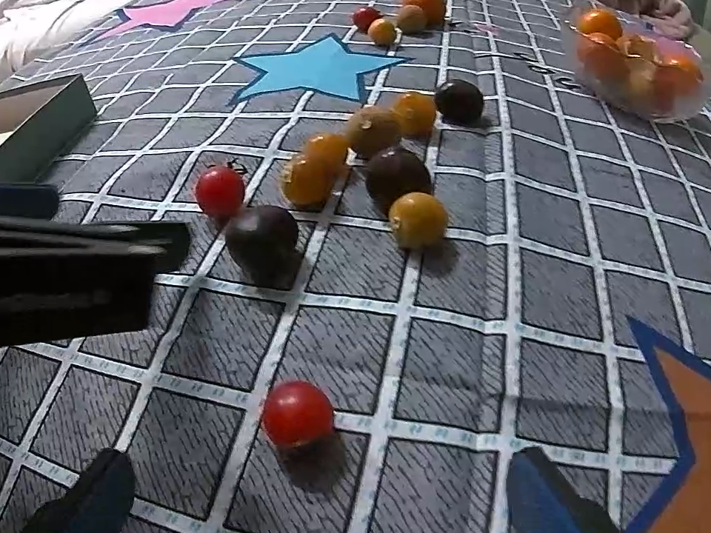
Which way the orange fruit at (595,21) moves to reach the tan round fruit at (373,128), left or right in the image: left.
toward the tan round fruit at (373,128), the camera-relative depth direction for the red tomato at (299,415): farther
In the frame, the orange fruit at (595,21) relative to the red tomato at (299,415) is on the right.
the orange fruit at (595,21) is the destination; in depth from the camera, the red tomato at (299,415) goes farther
